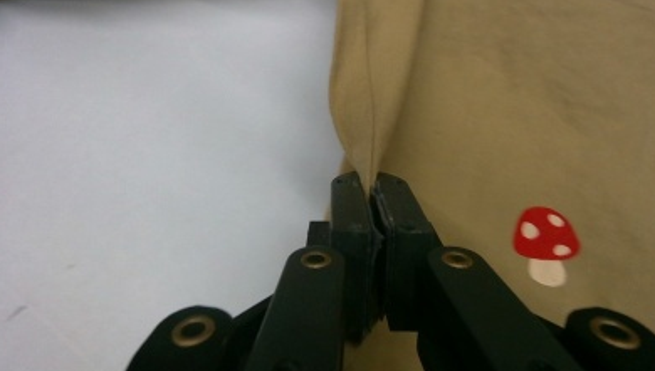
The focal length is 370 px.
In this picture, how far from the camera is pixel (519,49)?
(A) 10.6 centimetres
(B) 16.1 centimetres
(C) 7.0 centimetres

(B)

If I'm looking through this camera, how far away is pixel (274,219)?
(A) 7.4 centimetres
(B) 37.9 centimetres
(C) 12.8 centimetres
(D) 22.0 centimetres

(C)

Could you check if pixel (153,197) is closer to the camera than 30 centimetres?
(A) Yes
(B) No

(A)

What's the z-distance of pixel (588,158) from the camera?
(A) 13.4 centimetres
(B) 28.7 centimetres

(A)

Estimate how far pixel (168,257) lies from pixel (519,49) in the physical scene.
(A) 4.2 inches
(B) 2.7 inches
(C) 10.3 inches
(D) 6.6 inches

(D)

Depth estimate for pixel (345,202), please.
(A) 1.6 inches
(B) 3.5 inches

(B)

